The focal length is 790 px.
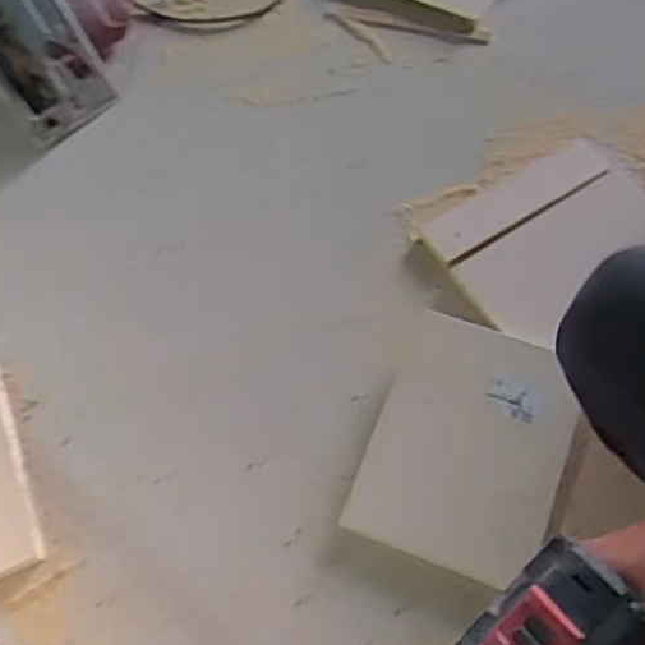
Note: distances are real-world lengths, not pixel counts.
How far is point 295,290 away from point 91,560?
39.1 cm

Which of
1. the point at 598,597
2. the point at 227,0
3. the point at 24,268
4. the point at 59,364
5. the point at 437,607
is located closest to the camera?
the point at 598,597

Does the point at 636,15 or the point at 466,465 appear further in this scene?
the point at 636,15

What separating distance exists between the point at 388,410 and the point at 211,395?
8.45 inches

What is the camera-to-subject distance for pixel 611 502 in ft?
2.583

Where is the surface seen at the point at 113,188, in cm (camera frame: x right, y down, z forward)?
(-30.3, -19.5, 114.7)

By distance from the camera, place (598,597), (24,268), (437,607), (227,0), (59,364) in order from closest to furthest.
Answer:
(598,597) → (437,607) → (59,364) → (24,268) → (227,0)

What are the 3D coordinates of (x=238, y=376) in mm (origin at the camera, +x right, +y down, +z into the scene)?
(-97, 62, 917)

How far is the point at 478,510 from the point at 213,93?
705mm

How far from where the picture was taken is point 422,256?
0.949m

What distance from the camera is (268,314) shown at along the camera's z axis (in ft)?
3.099

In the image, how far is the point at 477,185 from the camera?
0.999 m

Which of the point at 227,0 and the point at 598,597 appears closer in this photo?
the point at 598,597

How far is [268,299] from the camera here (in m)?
0.996

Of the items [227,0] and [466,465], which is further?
[227,0]

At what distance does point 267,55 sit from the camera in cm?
116.0

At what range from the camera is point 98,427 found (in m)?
0.908

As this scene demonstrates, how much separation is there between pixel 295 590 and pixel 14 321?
0.497 m

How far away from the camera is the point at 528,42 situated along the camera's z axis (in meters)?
1.127

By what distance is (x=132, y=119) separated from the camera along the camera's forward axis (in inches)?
45.01

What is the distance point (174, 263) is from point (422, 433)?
39.4 cm

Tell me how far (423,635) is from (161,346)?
0.447 metres

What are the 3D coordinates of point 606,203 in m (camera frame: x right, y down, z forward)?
(0.349, -0.146, 0.958)
